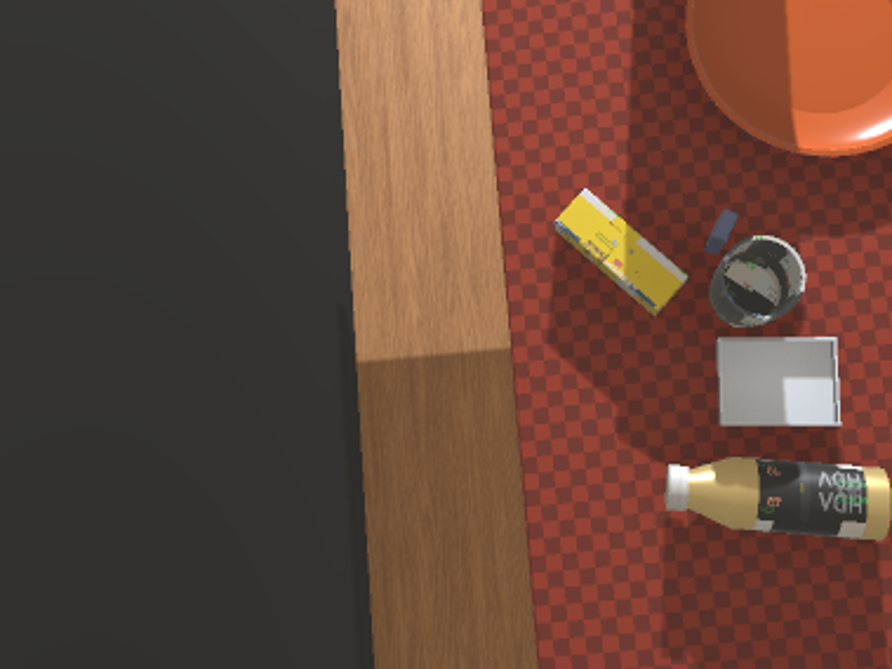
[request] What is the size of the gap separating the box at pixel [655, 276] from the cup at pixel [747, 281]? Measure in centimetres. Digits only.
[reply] 1.6
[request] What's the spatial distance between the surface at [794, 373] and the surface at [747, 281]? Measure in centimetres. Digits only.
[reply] 7.3
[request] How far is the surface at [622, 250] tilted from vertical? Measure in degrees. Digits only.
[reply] 90
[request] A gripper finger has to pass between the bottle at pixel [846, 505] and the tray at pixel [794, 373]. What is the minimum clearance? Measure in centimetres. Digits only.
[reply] 2.3
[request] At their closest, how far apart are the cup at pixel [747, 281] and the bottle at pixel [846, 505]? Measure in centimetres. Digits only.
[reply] 9.0
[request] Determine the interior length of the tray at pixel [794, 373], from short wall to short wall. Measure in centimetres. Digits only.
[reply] 7.9
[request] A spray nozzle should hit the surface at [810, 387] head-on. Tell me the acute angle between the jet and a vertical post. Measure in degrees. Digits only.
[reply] 0
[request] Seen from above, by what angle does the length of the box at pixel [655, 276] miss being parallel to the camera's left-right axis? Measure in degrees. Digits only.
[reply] 43
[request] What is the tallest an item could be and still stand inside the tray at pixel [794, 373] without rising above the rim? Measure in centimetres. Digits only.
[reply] 1.0
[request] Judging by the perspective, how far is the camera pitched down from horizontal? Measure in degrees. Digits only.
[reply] 80
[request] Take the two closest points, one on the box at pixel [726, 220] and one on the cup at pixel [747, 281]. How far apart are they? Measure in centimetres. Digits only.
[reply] 0.7
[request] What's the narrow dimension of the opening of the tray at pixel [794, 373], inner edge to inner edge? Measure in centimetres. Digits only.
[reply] 5.8
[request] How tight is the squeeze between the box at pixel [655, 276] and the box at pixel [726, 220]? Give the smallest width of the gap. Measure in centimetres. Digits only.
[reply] 2.8
